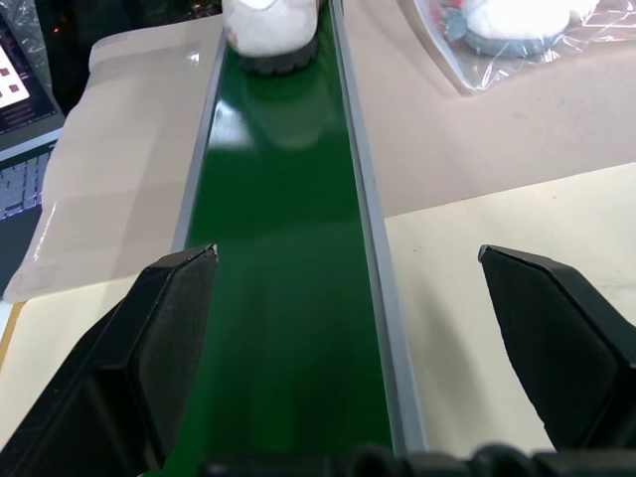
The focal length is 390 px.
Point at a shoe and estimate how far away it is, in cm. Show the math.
Pixel: (270, 29)
Opposite edges: (227, 37), (316, 37)
Span in the image = 316 - 227 = 89 px
Physical span ≈ 5.9 cm
Distance from the camera = focal length × physical span / span in the image = 390 × 5.9 / 89 = 25.9 cm
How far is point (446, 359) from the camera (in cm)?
17.9
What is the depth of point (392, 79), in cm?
34.1
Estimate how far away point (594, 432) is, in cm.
6.4
